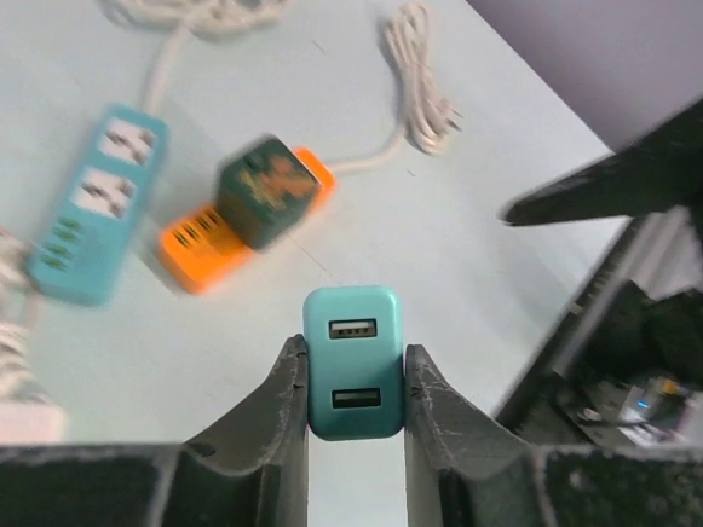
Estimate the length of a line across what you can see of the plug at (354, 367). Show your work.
Real size: about 3.9 cm
Edge pixels: (350, 286), (359, 438)
Size in the image = sqrt((359 - 350)^2 + (438 - 286)^2) = 152 px
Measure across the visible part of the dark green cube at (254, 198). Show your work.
Real size: about 7.3 cm
Edge pixels: (226, 222), (299, 162)
Size in the image = sqrt((299 - 226)^2 + (222 - 162)^2) = 94 px
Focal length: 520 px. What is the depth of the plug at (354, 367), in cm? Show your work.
Distance = focal length * real size / size in the image = 520 * 3.9 / 152 = 13.3 cm
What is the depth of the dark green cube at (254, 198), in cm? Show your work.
Distance = focal length * real size / size in the image = 520 * 7.3 / 94 = 40.4 cm
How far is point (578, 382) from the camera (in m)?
0.52
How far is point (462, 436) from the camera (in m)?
0.08
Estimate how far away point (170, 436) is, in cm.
37.3
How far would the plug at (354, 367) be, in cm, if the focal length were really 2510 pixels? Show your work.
Distance = focal length * real size / size in the image = 2510 * 3.9 / 152 = 64.4 cm
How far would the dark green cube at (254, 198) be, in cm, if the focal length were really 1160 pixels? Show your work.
Distance = focal length * real size / size in the image = 1160 * 7.3 / 94 = 90.1 cm
